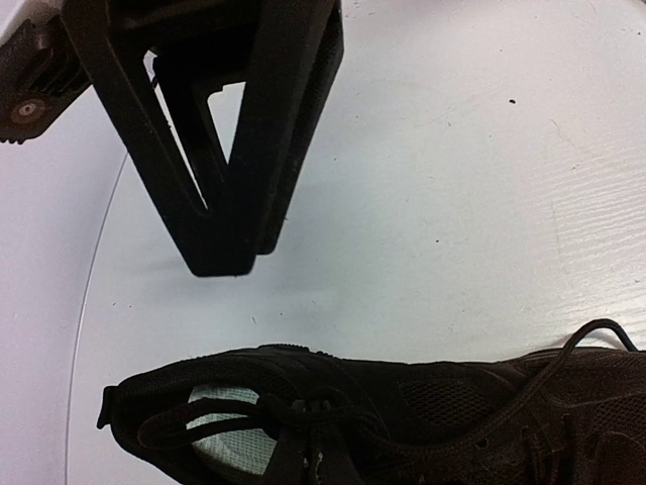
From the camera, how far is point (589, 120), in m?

Somewhere near 0.163 metres.

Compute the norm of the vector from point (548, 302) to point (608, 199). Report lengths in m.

~0.071 metres

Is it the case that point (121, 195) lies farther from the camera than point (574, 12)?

yep

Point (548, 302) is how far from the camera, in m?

Looks like 0.148 metres.

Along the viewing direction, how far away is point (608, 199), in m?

Point (608, 199) sits about 0.145 metres away.

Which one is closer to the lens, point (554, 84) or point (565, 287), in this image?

Point (565, 287) is closer to the camera.

